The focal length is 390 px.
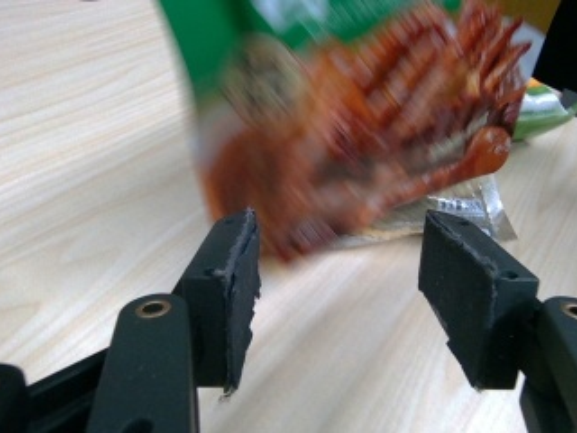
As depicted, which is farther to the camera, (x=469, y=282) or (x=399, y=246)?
(x=399, y=246)

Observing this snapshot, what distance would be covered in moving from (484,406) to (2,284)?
0.23 meters

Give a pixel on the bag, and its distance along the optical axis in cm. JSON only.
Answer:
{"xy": [357, 136], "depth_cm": 15.9}

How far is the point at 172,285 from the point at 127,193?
0.224 ft

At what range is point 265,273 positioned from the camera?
0.21m

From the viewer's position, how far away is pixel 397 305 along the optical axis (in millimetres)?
203

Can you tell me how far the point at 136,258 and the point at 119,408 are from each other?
0.534 ft

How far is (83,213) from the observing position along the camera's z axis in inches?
8.54

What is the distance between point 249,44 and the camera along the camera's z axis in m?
0.14

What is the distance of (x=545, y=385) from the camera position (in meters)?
0.06

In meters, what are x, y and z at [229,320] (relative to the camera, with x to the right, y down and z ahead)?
(-0.011, 0.020, 0.076)

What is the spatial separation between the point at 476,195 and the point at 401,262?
6.8cm

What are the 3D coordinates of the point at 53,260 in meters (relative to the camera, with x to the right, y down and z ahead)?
(-0.116, 0.022, 0.197)

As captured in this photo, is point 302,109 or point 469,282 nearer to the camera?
point 469,282

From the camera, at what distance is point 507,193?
27.2 centimetres

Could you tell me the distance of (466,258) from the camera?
77 mm

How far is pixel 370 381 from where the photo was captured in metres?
0.18

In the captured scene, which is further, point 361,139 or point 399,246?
point 399,246
